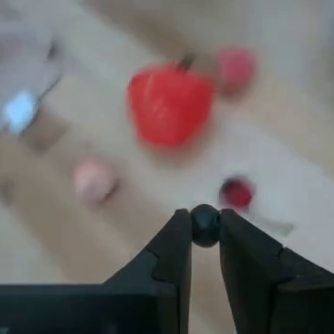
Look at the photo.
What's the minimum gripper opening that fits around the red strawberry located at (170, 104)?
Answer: roughly 5.7 centimeters
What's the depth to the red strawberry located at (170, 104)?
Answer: 18.9 centimeters, roughly.
